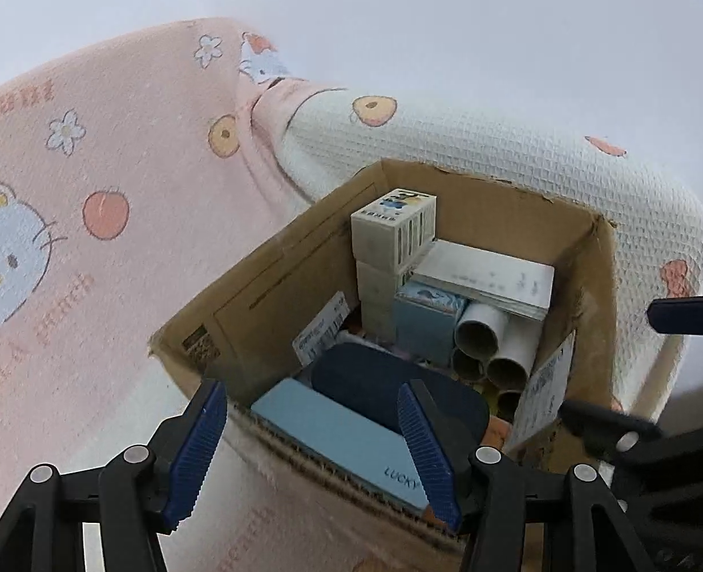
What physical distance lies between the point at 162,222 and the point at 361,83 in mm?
341

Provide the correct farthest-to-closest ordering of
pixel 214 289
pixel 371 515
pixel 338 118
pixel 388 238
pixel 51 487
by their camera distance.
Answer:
pixel 338 118 > pixel 388 238 > pixel 214 289 > pixel 371 515 > pixel 51 487

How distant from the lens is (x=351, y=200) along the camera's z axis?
12.76 inches

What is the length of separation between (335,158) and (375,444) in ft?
1.09

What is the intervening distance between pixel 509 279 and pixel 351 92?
0.30 meters

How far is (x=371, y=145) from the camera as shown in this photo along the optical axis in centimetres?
37.9

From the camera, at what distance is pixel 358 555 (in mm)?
235

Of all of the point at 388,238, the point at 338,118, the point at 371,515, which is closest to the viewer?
the point at 371,515

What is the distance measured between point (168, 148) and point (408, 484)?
1.624 ft

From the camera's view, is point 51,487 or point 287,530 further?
point 287,530

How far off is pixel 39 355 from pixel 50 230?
152 millimetres

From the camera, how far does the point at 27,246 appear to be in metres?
0.28

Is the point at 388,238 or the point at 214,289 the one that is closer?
the point at 214,289

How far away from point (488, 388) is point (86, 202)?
514 mm

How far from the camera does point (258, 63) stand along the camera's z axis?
1.568 feet

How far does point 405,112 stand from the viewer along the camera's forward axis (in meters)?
0.35

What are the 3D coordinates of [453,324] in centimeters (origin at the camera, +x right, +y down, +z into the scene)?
(9.2, 3.4, 30.5)

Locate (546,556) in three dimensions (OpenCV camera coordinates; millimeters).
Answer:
(48, 62, 54)

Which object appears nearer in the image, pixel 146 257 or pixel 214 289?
pixel 214 289

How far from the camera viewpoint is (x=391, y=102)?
0.36 m

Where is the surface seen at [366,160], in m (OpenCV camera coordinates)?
(0.019, -0.147, 0.395)

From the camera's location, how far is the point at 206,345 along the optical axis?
223 mm

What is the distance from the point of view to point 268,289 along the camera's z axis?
0.850 ft
